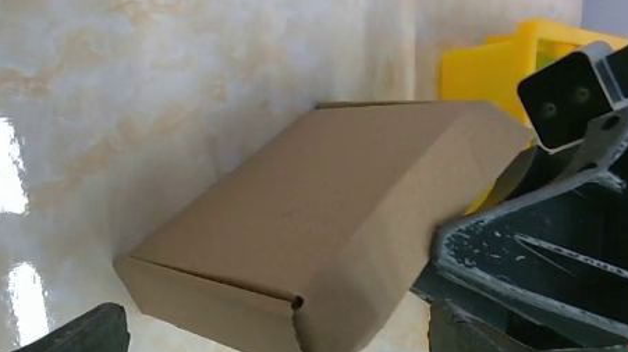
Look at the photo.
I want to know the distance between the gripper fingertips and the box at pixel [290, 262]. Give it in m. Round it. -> About 0.02m straight-line.
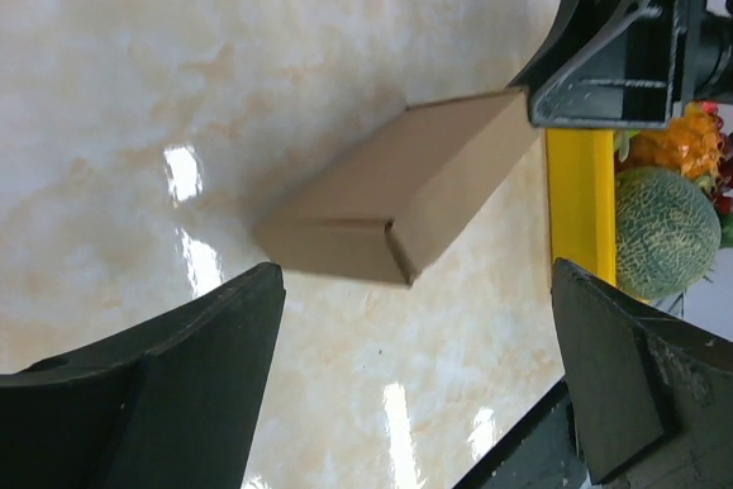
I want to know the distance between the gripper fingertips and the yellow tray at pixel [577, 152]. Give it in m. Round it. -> About 0.31m straight-line.
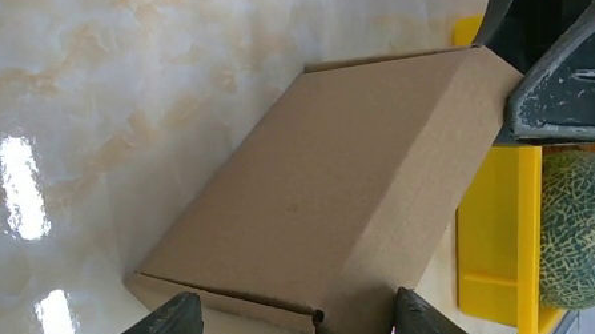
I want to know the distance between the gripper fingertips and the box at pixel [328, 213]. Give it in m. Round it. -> About 0.03m straight-line.
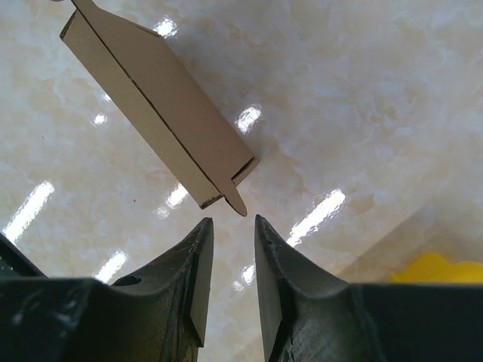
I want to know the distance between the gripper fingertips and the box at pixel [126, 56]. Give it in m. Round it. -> About 0.11m straight-line.
